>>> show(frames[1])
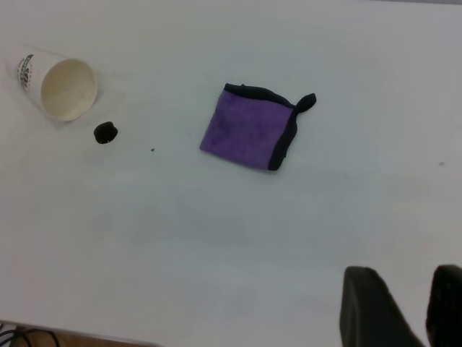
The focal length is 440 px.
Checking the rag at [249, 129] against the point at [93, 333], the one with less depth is the point at [93, 333].
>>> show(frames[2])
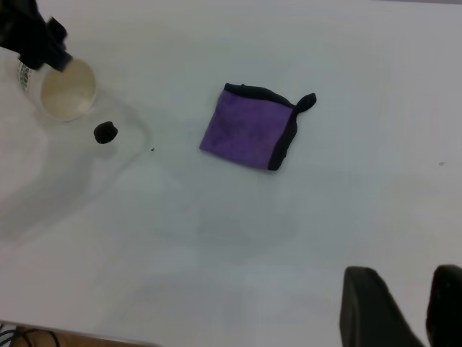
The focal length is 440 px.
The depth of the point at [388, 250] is 499 mm.
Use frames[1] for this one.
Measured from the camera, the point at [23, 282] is 505 mm away.
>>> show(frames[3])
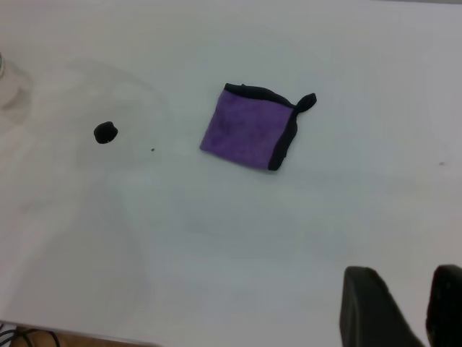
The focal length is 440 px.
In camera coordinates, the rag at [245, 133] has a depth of 589 mm.
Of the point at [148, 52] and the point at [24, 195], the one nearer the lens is the point at [24, 195].
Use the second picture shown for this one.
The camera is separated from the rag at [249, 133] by 590 mm.
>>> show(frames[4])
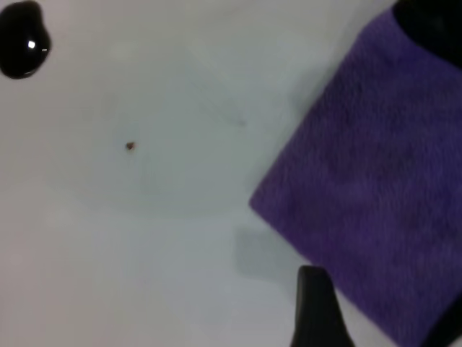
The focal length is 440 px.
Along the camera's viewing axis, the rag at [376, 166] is 206 mm out.
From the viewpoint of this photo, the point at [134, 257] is 231 mm away.
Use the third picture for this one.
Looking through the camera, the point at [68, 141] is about 607 mm away.
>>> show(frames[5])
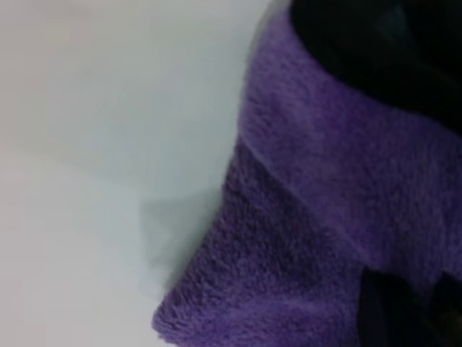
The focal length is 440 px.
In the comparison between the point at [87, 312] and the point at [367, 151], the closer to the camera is the point at [367, 151].
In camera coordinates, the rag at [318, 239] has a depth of 128 mm.
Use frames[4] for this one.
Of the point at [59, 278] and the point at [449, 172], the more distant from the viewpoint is the point at [59, 278].
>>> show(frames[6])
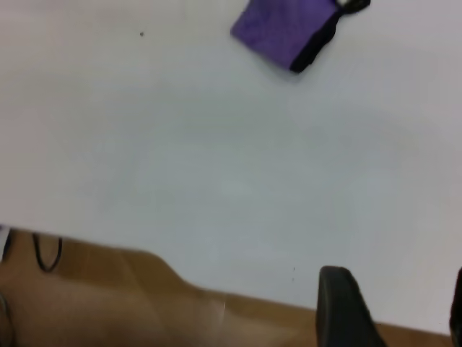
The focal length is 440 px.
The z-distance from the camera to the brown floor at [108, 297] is 647 mm.
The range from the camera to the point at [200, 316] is 631 mm.
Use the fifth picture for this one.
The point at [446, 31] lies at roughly 113 mm from the camera.
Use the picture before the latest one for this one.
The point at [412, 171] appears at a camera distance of 117 mm.
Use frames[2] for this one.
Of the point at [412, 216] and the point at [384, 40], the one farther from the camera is the point at [384, 40].
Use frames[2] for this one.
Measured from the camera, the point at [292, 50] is 671 mm away.
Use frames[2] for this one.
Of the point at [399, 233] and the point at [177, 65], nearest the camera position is the point at [399, 233].
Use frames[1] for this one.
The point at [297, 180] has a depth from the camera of 553 mm.
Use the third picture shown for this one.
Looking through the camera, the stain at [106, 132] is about 610 mm away.
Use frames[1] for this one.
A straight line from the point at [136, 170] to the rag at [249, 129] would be 160 mm long.
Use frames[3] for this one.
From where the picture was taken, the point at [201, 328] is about 466 mm away.
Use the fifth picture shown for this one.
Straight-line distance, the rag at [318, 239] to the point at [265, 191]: 21 mm.
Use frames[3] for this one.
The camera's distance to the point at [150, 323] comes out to 472 mm.
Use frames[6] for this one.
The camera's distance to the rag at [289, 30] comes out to 505 mm.
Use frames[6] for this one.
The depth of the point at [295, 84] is 495 mm.
